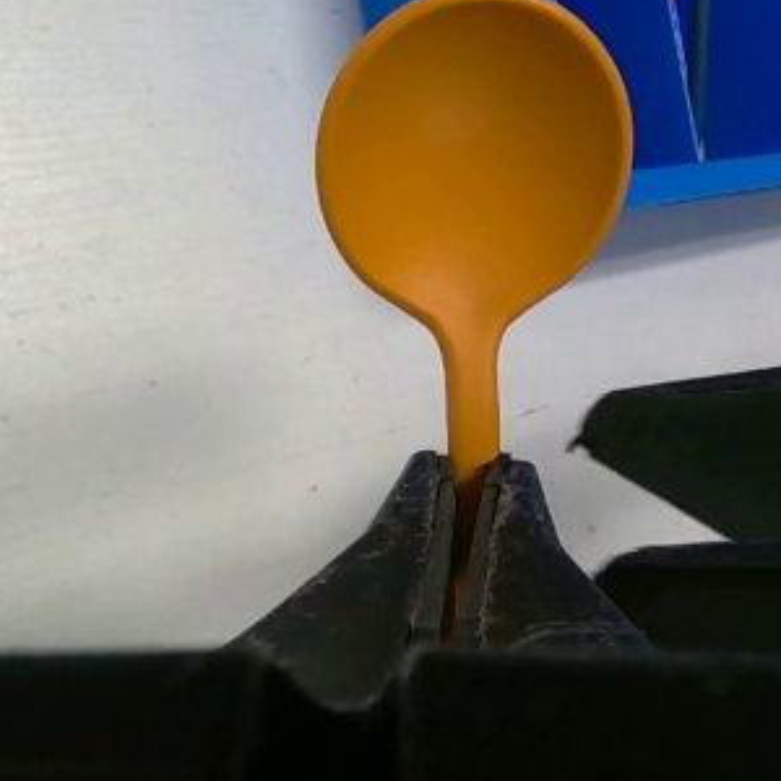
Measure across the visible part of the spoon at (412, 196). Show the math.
True size ≈ 3.8 cm
Endpoints: (315, 148), (571, 277)
Size in pixels = √((571 - 315)² + (277 - 148)²) = 287 px
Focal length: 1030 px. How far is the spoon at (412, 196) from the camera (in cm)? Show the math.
Distance = focal length × true size / size in pixels = 1030 × 3.8 / 287 = 13.6 cm
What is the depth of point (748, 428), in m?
0.191
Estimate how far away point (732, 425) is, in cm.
19.1
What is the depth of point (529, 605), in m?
0.090
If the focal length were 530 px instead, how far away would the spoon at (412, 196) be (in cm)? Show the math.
Distance = focal length × true size / size in pixels = 530 × 3.8 / 287 = 7.0 cm
